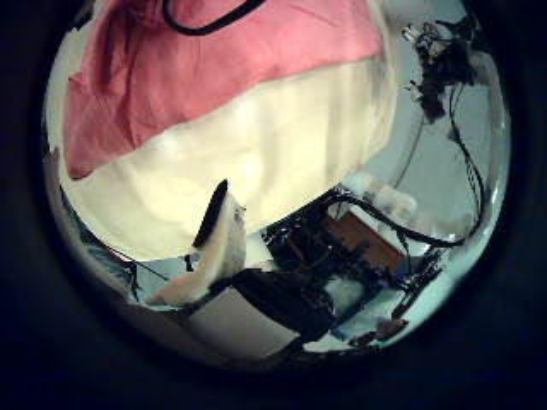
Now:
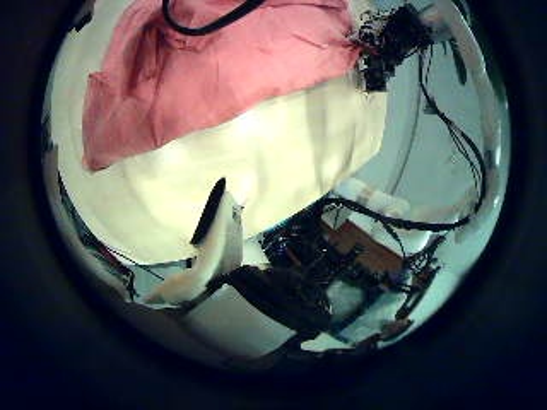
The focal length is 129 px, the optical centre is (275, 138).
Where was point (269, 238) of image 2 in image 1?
[272, 231]
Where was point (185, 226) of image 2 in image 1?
[185, 220]
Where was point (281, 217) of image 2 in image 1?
[285, 212]
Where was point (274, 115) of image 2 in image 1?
[280, 99]
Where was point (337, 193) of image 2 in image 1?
[344, 188]
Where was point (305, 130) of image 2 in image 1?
[314, 118]
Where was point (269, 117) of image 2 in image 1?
[274, 101]
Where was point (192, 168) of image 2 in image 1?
[189, 159]
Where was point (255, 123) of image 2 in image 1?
[259, 109]
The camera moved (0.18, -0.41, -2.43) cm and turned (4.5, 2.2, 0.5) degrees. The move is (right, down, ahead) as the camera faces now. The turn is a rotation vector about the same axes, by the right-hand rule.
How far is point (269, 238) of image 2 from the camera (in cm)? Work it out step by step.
Same point in image 1: (272, 231)
Lens distortion: too large to triangulate
Depth: about 41.5 cm
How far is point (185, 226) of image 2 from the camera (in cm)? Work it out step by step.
Same point in image 1: (185, 220)
Lens distortion: too large to triangulate
Depth: about 19.0 cm
